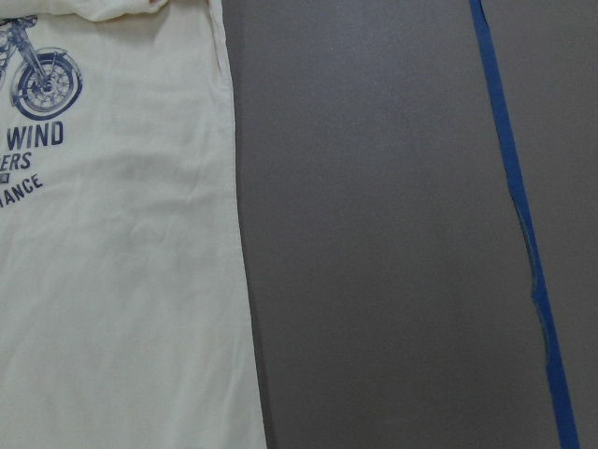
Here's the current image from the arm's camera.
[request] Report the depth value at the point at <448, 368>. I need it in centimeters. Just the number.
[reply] 24.5
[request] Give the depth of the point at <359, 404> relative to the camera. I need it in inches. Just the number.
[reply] 9.5
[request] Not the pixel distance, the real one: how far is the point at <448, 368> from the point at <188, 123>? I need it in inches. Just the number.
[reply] 8.8
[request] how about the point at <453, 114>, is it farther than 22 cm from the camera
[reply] yep
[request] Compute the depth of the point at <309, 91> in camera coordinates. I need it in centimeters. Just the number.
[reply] 29.4
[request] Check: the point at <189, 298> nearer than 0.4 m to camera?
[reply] yep
